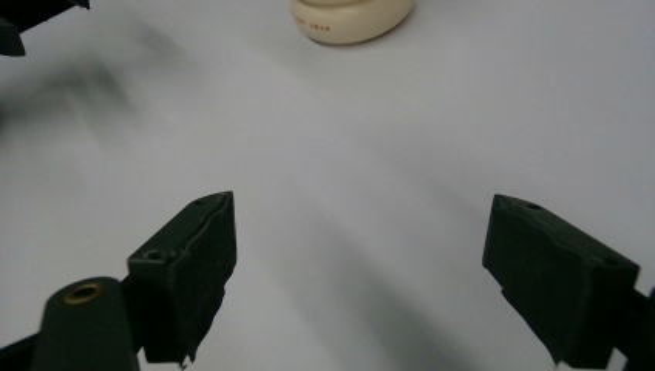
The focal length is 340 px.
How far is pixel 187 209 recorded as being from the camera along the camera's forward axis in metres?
0.085

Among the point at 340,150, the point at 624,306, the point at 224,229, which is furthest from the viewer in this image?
the point at 340,150

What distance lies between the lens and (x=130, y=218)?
0.220 m

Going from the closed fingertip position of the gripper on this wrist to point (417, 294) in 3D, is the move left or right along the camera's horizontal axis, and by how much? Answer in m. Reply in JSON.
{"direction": "right", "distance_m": 0.032}

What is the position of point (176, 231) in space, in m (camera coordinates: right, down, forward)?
(-0.033, 0.010, 0.074)

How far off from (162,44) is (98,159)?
14.7 cm

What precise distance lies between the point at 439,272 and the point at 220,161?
15.5 centimetres

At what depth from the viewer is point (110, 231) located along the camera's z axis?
0.218 m

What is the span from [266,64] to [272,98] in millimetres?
45

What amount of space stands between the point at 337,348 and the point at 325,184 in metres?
0.087

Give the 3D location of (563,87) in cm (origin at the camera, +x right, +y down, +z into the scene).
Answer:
(13.7, -5.7, 19.3)

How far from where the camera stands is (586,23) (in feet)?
0.706

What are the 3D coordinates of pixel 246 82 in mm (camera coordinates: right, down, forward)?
(-65, -83, 270)

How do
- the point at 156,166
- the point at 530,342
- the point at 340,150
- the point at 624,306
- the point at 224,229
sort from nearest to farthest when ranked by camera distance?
the point at 624,306 < the point at 224,229 < the point at 530,342 < the point at 340,150 < the point at 156,166

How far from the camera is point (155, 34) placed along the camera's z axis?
0.356 meters

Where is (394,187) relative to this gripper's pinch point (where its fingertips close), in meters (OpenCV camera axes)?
(0.028, -0.005, 0.071)

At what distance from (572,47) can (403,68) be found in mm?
103

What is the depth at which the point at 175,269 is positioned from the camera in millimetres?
64

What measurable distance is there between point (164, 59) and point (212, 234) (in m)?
0.306

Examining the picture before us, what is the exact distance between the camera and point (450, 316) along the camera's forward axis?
143mm

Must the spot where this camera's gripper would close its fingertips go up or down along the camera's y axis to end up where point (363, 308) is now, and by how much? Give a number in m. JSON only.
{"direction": "down", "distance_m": 0.050}

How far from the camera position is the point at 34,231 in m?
0.235

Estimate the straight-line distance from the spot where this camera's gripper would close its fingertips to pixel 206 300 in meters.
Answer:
0.055

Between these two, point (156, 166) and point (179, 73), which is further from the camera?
point (179, 73)

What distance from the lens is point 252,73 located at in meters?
0.275

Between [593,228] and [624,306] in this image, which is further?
[593,228]
